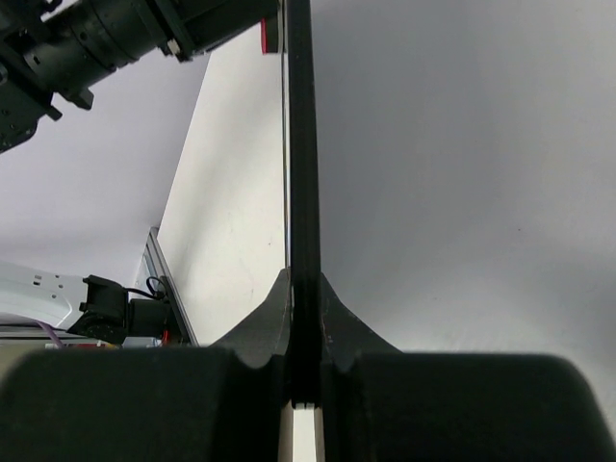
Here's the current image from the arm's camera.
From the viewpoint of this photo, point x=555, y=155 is 19.1 cm away.
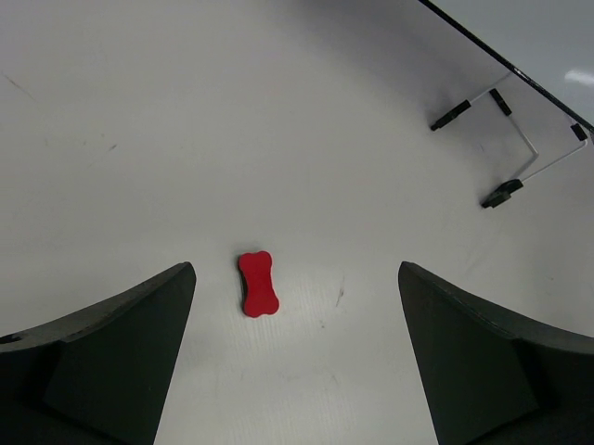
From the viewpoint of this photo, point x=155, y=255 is 39.6 cm away.
